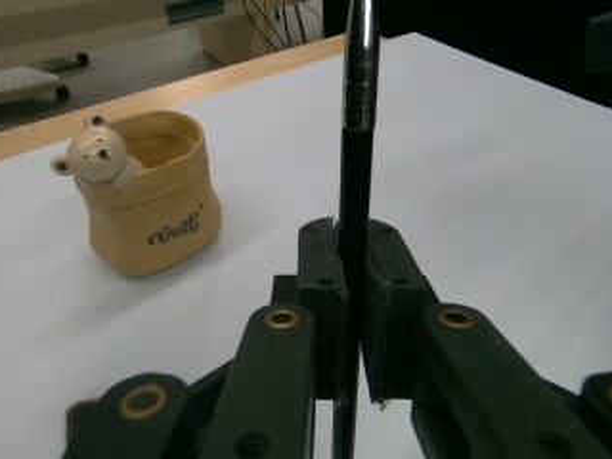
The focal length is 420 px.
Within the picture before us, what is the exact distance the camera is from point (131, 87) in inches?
71.03

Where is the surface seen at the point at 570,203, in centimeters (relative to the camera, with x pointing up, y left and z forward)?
(2.0, -20.5, 32.1)

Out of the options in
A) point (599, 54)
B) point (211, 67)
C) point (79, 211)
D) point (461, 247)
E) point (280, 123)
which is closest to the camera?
point (599, 54)

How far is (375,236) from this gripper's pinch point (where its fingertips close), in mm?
18

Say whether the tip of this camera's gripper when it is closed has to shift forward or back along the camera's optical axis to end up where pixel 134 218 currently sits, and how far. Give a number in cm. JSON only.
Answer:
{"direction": "forward", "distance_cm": 11.8}

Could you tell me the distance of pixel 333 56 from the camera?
0.57m

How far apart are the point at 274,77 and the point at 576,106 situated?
326mm

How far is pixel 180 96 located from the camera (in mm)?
486

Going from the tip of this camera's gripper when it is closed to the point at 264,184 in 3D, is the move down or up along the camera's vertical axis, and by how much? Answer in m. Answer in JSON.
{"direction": "up", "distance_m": 0.044}

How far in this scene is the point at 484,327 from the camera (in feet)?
0.23

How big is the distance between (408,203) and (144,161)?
0.19 m

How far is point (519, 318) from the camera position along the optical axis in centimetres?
24.6

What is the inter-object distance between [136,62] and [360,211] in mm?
2229

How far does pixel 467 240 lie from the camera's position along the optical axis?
0.29 meters

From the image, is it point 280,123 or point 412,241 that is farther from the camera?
point 280,123

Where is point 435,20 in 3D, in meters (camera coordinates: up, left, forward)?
(0.624, -0.384, 1.231)

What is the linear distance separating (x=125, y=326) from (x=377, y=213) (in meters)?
0.19

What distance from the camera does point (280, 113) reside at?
419 mm

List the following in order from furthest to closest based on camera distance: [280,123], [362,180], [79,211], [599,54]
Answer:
[280,123] > [79,211] > [599,54] > [362,180]

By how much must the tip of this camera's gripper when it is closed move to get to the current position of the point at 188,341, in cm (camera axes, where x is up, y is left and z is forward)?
(-5.6, 7.5, 12.0)

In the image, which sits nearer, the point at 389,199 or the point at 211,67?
the point at 389,199

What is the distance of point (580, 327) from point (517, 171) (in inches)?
6.10

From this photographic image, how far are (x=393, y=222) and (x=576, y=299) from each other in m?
0.12

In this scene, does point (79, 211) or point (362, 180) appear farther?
point (79, 211)

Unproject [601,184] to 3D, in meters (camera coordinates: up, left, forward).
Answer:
(0.037, -0.242, 0.339)

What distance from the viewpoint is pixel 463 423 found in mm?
57

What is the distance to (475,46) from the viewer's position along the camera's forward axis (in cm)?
114.5
